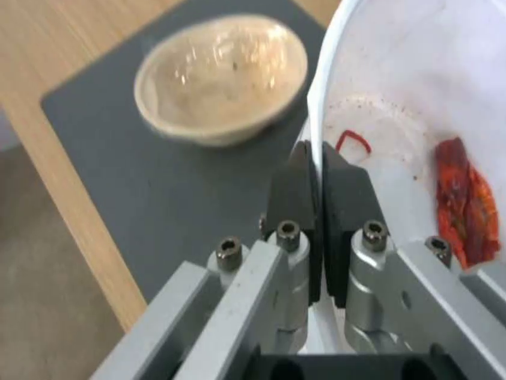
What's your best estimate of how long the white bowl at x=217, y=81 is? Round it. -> Roughly 21 cm.
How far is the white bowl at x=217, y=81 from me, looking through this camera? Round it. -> It's 41 cm away.
